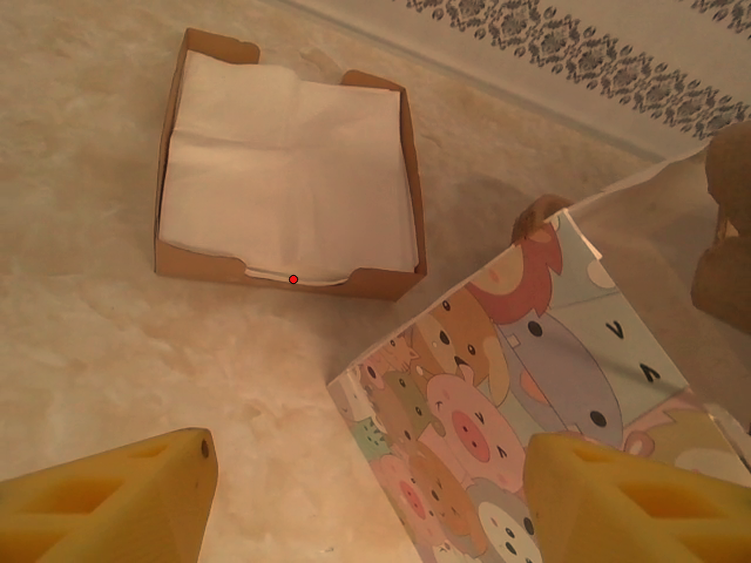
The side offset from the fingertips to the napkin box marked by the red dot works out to 6.0 centimeters left.
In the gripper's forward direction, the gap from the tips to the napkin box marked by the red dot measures 25.4 centimeters.
